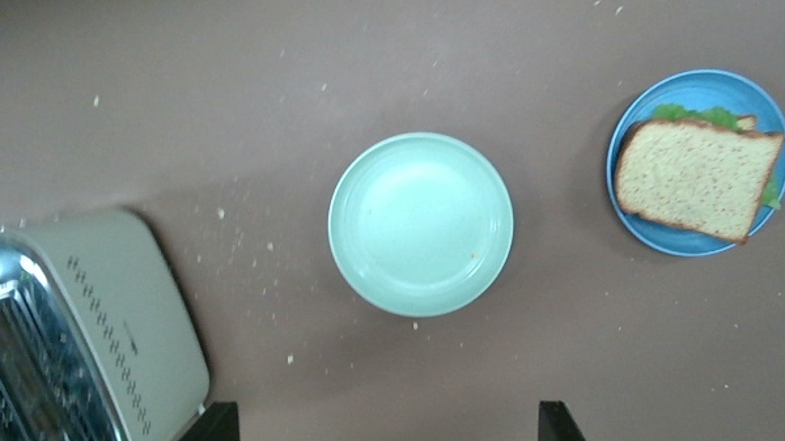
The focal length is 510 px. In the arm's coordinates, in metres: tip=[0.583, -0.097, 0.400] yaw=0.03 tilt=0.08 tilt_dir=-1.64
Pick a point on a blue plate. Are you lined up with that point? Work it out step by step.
Blue plate: pixel (420, 213)
Spot straight below the gripper: (416, 215)
Error right in the picture ~ 0.005 m
Error up in the picture ~ 0.002 m
Picture right, in the arm's axes = (cos(yaw), sin(yaw)) = (cos(0.03), sin(0.03)) = (1.000, 0.030)
Picture up, in the arm's axes = (-sin(yaw), cos(yaw)) = (-0.030, 1.000)
Move = error right * picture right + error up * picture up = 0.005 * (1.000, 0.030) + 0.002 * (-0.030, 1.000) = (0.005, 0.002) m
Goal = tip + move = (0.583, -0.097) + (0.005, 0.002) = (0.588, -0.095) m
Length of the move = sqrt(0.005**2 + 0.002**2) = 0.005 m
Lined up (within 0.02 m)? 0.005 < 0.02, so yes
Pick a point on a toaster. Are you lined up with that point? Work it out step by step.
Toaster: pixel (106, 374)
Spot straight below the gripper: (416, 215)
Error right in the picture ~ -0.253 m
Error up in the picture ~ -0.100 m
Picture right, in the arm's axes = (cos(yaw), sin(yaw)) = (cos(0.03), sin(0.03)) = (1.000, 0.030)
Picture up, in the arm's axes = (-sin(yaw), cos(yaw)) = (-0.030, 1.000)
Move = error right * picture right + error up * picture up = -0.253 * (1.000, 0.030) + (-0.100) * (-0.030, 1.000) = (-0.250, -0.108) m
Goal = tip + move = (0.583, -0.097) + (-0.250, -0.108) = (0.333, -0.205) m
Length of the move = sqrt((-0.250)**2 + (-0.108)**2) = 0.272 m
Lined up (within 0.02 m)? 0.272 >= 0.02, so no
